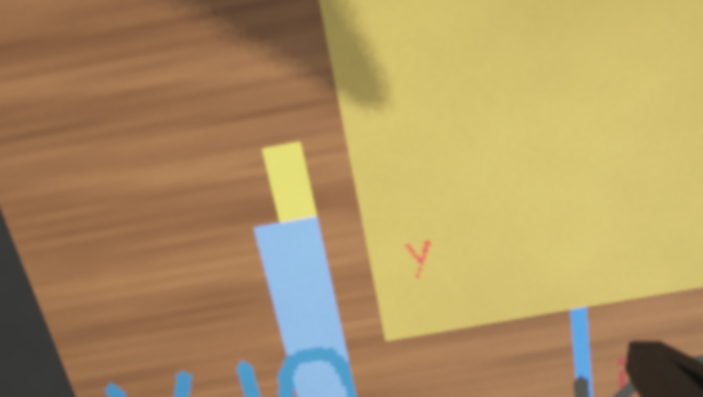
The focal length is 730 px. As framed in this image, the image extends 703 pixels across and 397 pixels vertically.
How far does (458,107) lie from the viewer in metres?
0.119

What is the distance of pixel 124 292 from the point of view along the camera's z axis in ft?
0.424

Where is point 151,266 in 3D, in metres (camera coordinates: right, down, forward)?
(-0.035, 0.012, 0.127)

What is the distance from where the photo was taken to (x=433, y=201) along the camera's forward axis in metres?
0.124

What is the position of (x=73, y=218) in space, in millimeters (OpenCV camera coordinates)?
(-47, 3, 124)

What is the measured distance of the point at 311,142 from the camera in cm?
12.0

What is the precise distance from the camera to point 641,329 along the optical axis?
0.133 metres

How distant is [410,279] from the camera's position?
12.9cm

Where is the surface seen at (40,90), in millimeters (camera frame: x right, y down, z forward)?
(-49, -17, 117)

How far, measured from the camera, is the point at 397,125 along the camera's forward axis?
119 mm

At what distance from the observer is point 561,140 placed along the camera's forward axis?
0.121 meters

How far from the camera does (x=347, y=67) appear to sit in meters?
0.116
